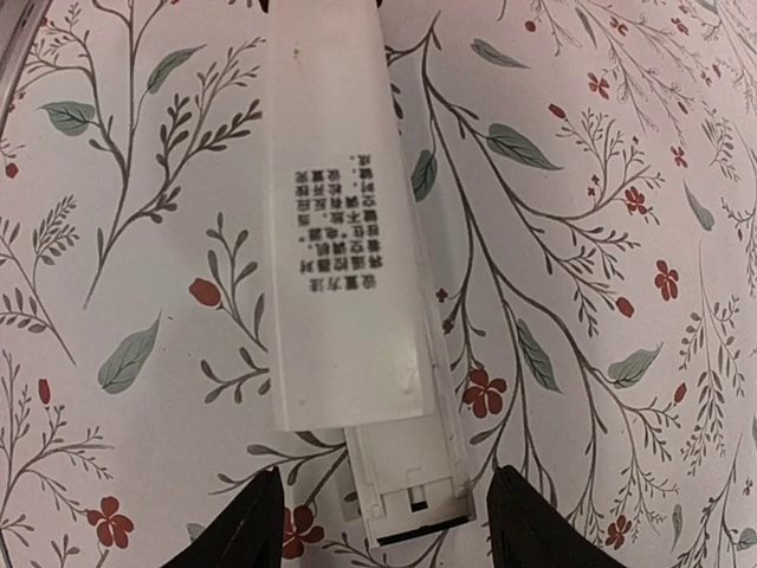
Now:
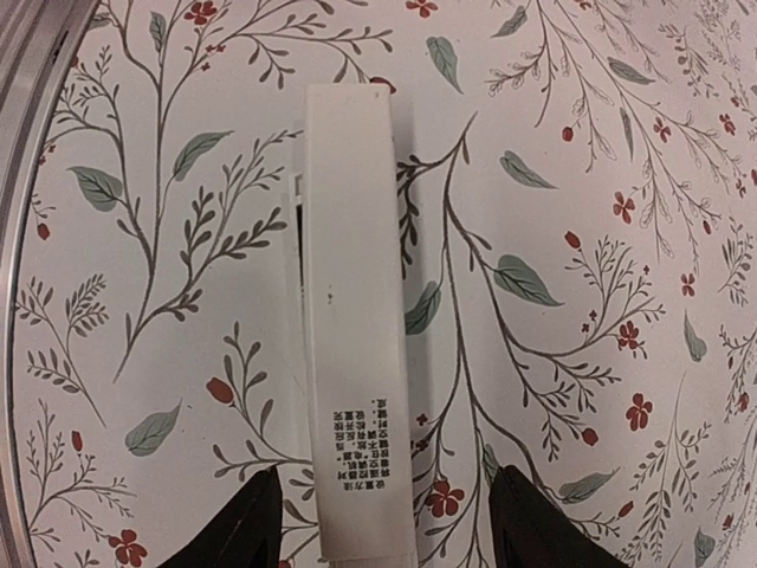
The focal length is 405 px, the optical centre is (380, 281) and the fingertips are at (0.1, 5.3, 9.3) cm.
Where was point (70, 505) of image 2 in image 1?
[40, 478]
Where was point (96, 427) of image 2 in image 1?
[65, 368]
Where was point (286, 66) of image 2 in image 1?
out of view
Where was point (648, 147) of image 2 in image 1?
[609, 38]
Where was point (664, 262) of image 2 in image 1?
[650, 134]
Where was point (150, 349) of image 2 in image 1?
[125, 260]
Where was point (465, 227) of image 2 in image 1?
[449, 101]
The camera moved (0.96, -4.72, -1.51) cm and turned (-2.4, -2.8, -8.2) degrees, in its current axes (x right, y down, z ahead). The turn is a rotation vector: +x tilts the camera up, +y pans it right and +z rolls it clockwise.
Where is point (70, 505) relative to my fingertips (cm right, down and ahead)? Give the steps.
In image 1: (40, 478)
Lens distortion: too large to triangulate
Depth by eye ≈ 11.7 cm
Right of the camera ≈ -13.1 cm
Down from the camera ≈ 9.5 cm
From the fingertips = (right, down, depth) - fingertips = (-13.1, 9.5, 11.7) - (0.1, 5.3, 9.3) = (-13.2, 4.2, 2.4) cm
If I closed now, would that point be between the fingertips? no
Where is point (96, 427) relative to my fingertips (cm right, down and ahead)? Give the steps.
In image 1: (65, 368)
Lens distortion: too large to triangulate
Depth by eye ≈ 12.3 cm
Right of the camera ≈ -11.0 cm
Down from the camera ≈ 5.7 cm
From the fingertips = (right, down, depth) - fingertips = (-11.0, 5.7, 12.3) - (0.1, 5.3, 9.3) = (-11.1, 0.4, 3.0) cm
If I closed now, would that point be between the fingertips? no
